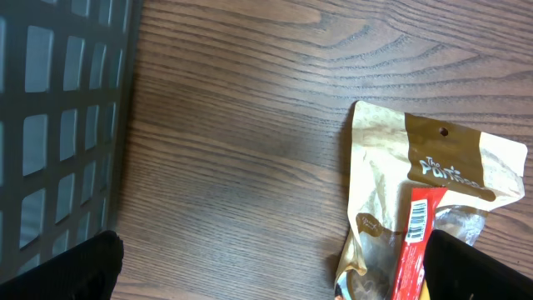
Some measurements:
Direction check: does moving the grey basket located at column 69, row 37 to the brown pouch located at column 415, row 151 mean going left or right in the image?
Answer: Right
With the grey basket located at column 69, row 37 as the fixed target, is the brown pouch located at column 415, row 151 moved down or up in the image?
Answer: Up
Would a 300 mm forward shift leave the gripper's fingertips beyond the brown pouch located at column 415, row 151? (Y/N)
Answer: Y
Hey, can you tell me whether the grey basket located at column 69, row 37 is closer to the camera or farther from it than the brown pouch located at column 415, row 151?
Answer: Closer
